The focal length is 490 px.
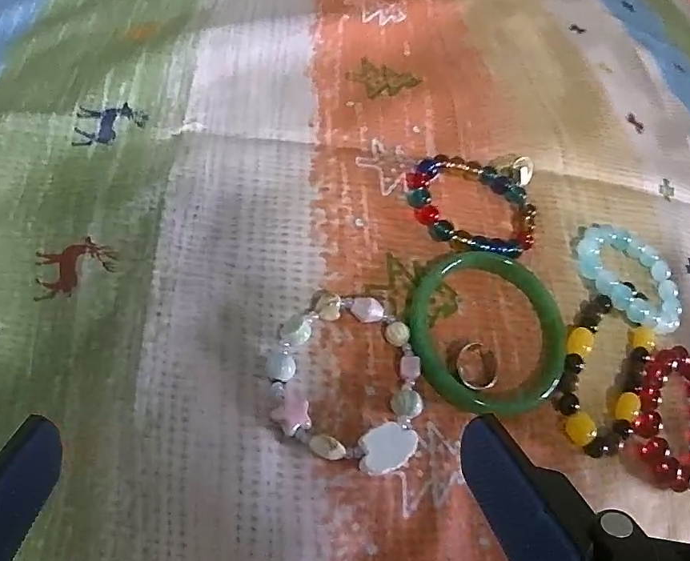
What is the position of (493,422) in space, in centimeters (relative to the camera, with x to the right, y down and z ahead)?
(3.5, 3.2, 10.6)

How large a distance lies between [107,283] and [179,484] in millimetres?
81

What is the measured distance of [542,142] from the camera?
263mm

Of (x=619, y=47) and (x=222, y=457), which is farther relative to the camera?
(x=619, y=47)

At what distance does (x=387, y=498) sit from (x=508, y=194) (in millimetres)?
157

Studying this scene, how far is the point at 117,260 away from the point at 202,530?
10.7 cm

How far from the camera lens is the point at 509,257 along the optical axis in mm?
221

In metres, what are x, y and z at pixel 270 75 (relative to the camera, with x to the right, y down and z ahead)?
(-0.037, -0.109, 0.244)

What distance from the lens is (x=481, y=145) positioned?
0.825 ft

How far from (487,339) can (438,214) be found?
61 millimetres

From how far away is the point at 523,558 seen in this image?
7.8 cm

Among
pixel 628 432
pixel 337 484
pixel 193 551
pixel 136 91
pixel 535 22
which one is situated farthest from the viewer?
pixel 535 22

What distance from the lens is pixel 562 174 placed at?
255mm

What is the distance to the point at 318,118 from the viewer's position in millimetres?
237

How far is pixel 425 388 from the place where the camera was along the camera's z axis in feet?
0.602

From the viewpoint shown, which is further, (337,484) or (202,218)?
(202,218)

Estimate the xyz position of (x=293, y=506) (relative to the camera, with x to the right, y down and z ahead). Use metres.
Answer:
(-0.015, 0.075, 0.150)

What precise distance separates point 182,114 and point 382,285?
0.125m

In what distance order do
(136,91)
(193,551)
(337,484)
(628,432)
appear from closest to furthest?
(193,551) < (337,484) < (628,432) < (136,91)

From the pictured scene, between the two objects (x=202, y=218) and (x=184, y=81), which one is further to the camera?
(x=184, y=81)

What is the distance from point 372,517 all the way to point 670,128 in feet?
1.138

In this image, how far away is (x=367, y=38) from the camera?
27.6 cm

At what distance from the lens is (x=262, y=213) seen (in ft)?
0.667
